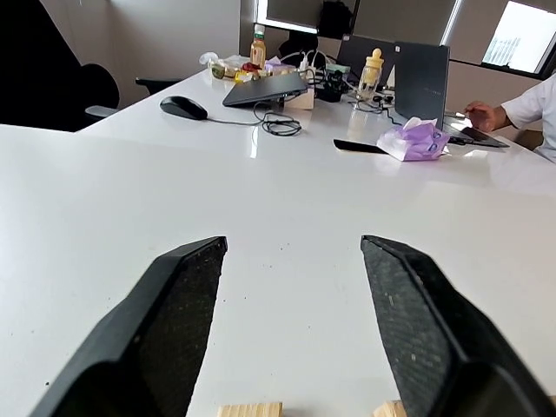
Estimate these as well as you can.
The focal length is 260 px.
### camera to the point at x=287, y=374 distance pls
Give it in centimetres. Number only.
17.9

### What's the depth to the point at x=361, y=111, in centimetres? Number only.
92.6

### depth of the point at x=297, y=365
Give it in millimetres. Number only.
185

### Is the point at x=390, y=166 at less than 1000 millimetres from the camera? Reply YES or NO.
YES

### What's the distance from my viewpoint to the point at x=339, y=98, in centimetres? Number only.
100.0

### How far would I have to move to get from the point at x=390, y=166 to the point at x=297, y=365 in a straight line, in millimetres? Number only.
461

